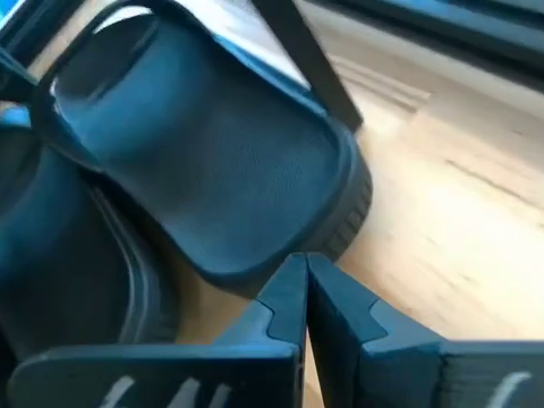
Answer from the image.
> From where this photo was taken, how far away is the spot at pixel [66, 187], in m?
The depth is 0.199 meters.
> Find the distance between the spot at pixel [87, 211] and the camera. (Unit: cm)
I'd estimate 18.6 centimeters.
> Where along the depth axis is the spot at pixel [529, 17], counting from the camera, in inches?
It's about 4.9 inches away.
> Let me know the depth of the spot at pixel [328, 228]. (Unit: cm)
12.1 centimeters from the camera.
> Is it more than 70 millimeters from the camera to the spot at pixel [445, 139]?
yes
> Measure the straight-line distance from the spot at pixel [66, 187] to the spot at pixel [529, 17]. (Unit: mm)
It comes to 220 millimeters.
